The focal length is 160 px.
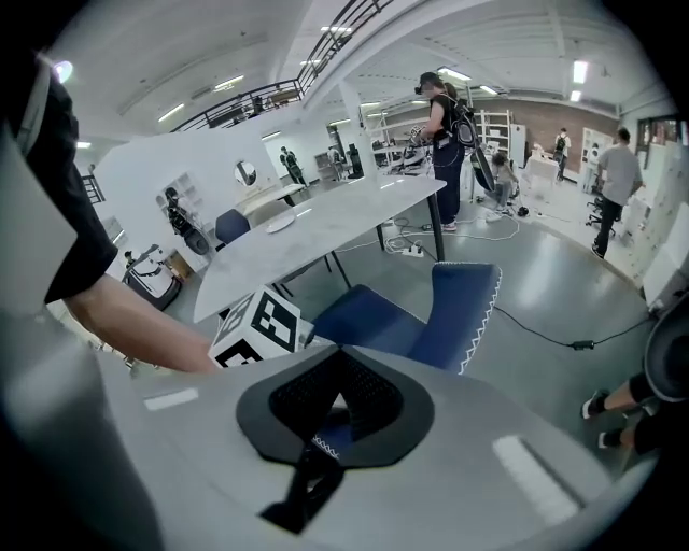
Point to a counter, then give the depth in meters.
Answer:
(323, 226), 0.571 meters

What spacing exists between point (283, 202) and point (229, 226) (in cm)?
98.5

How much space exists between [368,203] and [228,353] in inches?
24.92

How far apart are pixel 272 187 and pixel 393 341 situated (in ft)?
12.488

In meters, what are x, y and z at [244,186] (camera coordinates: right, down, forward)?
(-2.064, -1.766, 2.897)

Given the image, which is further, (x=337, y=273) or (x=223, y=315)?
(x=337, y=273)

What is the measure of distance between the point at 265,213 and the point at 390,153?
2.828m

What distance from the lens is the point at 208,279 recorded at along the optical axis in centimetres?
57.1

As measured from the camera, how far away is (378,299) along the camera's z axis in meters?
0.650

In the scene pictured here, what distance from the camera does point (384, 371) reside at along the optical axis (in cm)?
7.2

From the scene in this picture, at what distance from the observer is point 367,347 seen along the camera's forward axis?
0.521 m

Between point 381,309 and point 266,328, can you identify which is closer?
point 266,328

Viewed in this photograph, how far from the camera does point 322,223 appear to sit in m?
0.597

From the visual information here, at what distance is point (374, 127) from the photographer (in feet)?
8.702

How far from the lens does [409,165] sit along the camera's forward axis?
7.726 ft

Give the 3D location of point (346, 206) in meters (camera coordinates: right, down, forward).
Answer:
(0.013, -0.275, 0.664)

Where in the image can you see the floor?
(560, 292)

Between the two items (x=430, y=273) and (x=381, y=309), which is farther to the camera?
(x=430, y=273)

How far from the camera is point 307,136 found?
3891 mm
